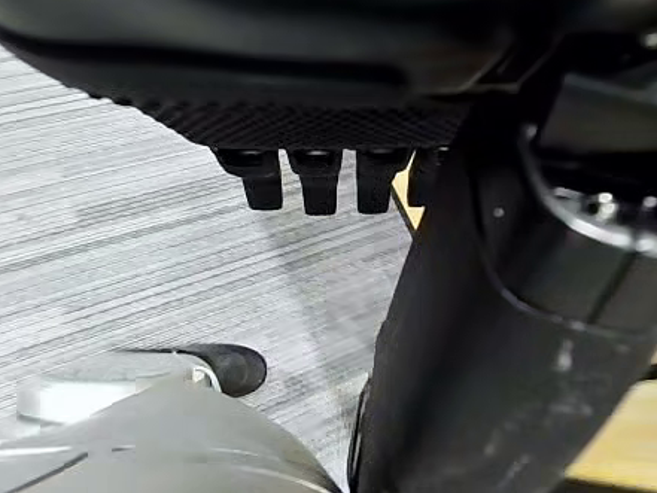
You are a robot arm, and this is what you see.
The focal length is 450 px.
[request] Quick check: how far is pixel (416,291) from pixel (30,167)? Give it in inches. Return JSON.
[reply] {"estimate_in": 28.2}
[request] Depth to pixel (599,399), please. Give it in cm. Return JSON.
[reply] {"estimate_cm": 6.3}
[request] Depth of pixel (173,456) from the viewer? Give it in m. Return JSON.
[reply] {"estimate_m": 0.119}
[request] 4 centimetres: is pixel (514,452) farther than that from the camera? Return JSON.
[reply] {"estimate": true}
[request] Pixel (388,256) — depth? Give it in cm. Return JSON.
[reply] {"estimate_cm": 67.3}
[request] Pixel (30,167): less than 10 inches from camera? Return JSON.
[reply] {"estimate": false}
